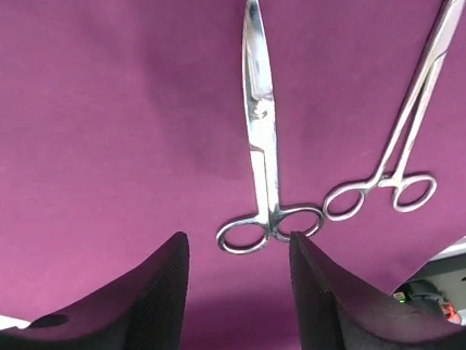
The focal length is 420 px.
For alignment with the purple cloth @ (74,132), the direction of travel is left.
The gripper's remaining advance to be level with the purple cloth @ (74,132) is 1.0 in.
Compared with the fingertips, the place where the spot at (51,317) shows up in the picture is lower.
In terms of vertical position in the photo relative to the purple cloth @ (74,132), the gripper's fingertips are further down.
